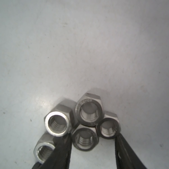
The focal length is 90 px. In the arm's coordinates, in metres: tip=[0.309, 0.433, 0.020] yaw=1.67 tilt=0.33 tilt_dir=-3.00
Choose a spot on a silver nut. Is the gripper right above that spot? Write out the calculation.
Silver nut: at (84, 140)
Where the gripper would land: (94, 138)
Offset right in the picture ≈ -0.010 m
Offset up in the picture ≈ 0.002 m
Picture right, in the arm's axes = (cos(yaw), sin(yaw)) = (cos(1.67), sin(1.67)) = (-0.099, 0.995)
Picture up, in the arm's axes = (-sin(yaw), cos(yaw)) = (-0.995, -0.099)
Move = offset right · picture right + offset up · picture up = -0.010 · (-0.099, 0.995) + 0.002 · (-0.995, -0.099) = (-0.001, -0.010) m
Goal = tip + move = (0.309, 0.433) + (-0.001, -0.010) = (0.308, 0.423) m
Distance to move = √((-0.001)² + (-0.010)²) = 0.010 m
Lined up (within 0.02 m)? 0.010 < 0.02, so yes
